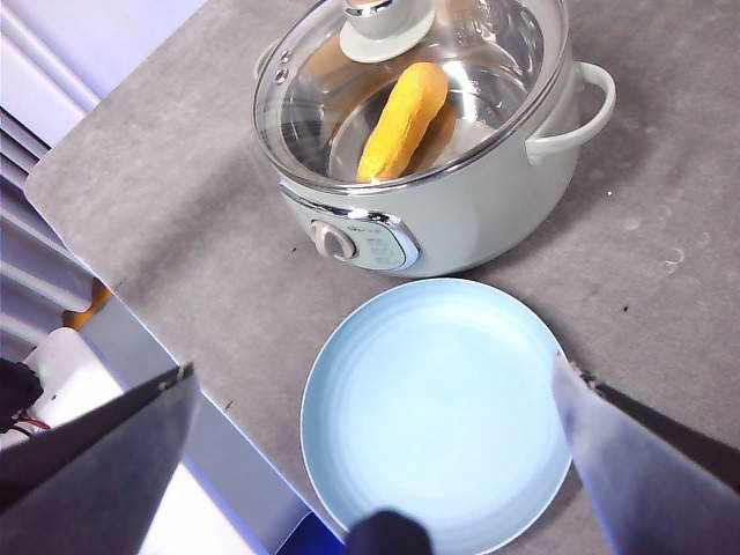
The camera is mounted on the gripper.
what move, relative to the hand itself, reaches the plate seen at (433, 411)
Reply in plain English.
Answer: The plate seen at (433, 411) is 41 mm to the right, 162 mm down and 210 mm forward.
